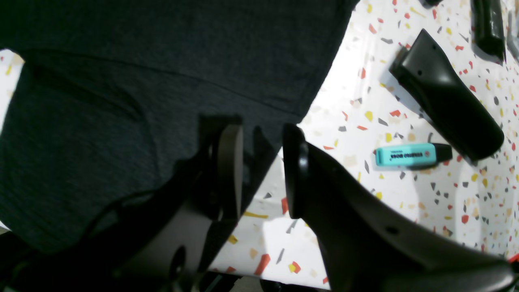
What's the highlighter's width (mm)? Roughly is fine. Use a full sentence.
A grasp on the highlighter requires a jaw opening of about 25 mm.

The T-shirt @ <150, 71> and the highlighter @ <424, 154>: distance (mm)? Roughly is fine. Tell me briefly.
Straight-line distance, the T-shirt @ <150, 71> to the highlighter @ <424, 154>: 297 mm.

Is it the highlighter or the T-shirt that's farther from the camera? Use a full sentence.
Looking at the highlighter and the T-shirt, the one further back is the highlighter.

